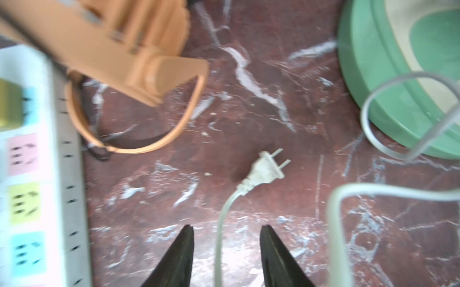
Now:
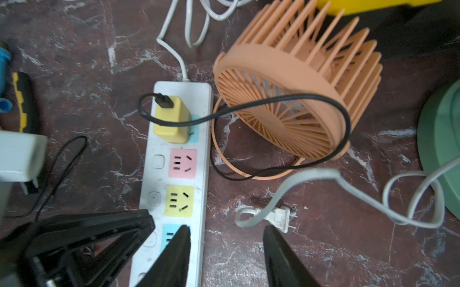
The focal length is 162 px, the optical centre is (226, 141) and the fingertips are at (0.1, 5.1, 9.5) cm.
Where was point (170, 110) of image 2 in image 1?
out of view
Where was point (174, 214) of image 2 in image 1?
[22, 221]
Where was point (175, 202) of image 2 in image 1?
[21, 205]
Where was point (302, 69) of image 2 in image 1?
out of view
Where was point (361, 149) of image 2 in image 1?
[269, 83]
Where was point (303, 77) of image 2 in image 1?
out of view
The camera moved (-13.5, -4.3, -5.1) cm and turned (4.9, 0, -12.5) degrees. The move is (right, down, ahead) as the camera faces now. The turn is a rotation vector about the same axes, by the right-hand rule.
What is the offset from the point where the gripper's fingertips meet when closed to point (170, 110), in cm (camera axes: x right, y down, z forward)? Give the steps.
In image 1: out of view, so can't triangulate
Depth ≈ 16.4 cm
Right of the camera = (x − centre x) × depth / focal length = (170 − 226) × 16.4 / 162 = -5.7 cm
Down from the camera = (y − centre y) × depth / focal length = (110 − 141) × 16.4 / 162 = -3.1 cm
From the fingertips = (right, down, depth) − fingertips = (-5.7, -3.1, 16.4) − (0.1, 5.1, 9.5) = (-5.8, -8.2, 6.9) cm
Would the fingertips close on that exact spot? no
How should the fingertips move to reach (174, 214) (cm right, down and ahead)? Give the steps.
In image 1: (22, 221)
Lens distortion: small
With the camera's turn undone = (22, 221) rotated by (-4.9, 0, 12.5) degrees = (0, 190)
Parallax in x = 0 − 174 = -174 px
Pixels from centre = 0 − 226 = -226 px
Depth = (focal length × move right − pixels from centre × move ahead) / parallax = (162 × (-13.5) − (-226) × (-5.1)) / (-174) = (-2187 − 1152.6) / (-174) = -3339.6 / (-174) = 19.2 cm
Right of the camera ≈ -6.2 cm
Down from the camera ≈ 8.1 cm
From the fingertips = (right, down, depth) − fingertips = (-6.2, 8.1, 19.2) − (0.1, 5.1, 9.5) = (-6.3, 3.0, 9.7) cm
Would the fingertips close on that exact spot? no
